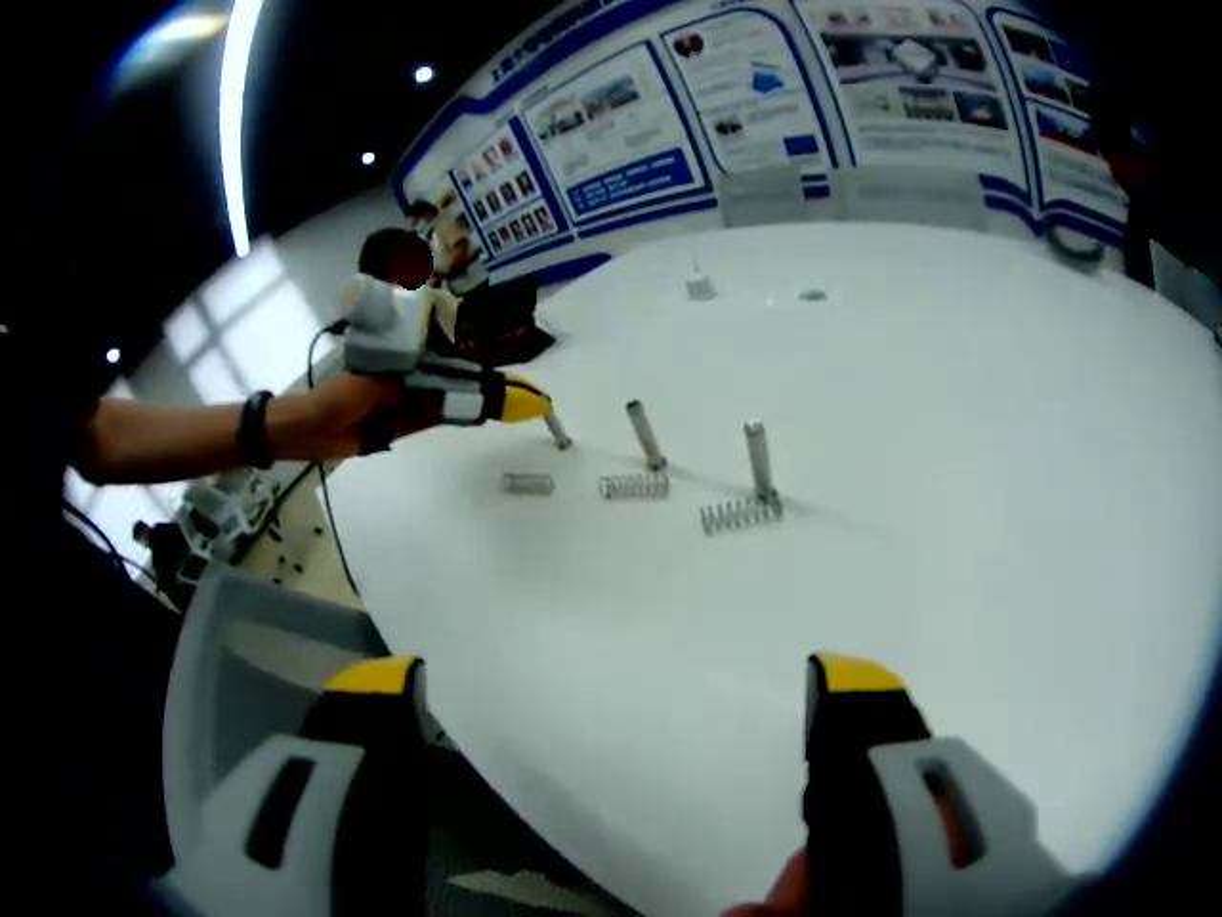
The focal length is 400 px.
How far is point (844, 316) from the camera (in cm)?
38.5
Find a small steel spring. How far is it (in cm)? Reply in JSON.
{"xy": [621, 486], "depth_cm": 29.9}
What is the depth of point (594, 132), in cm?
185.0
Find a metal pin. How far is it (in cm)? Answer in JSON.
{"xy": [655, 459], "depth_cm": 30.2}
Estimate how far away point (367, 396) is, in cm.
25.4
